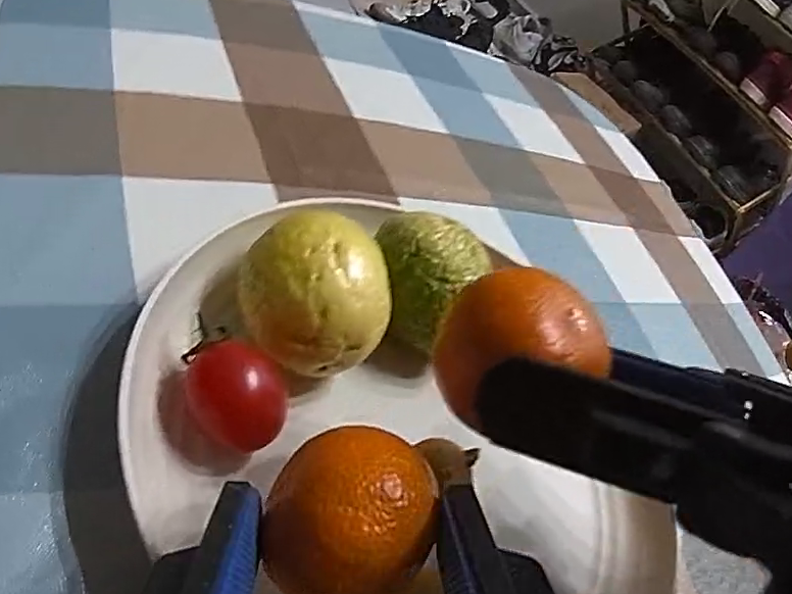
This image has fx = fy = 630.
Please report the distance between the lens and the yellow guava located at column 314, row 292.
Around 17.5 centimetres.

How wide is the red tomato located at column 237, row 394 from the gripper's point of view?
Around 2.7 centimetres.

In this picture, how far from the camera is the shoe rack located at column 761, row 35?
Around 121.7 centimetres.

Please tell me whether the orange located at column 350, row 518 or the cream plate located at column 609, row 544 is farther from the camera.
The cream plate.

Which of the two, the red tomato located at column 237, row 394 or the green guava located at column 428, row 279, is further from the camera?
The green guava.

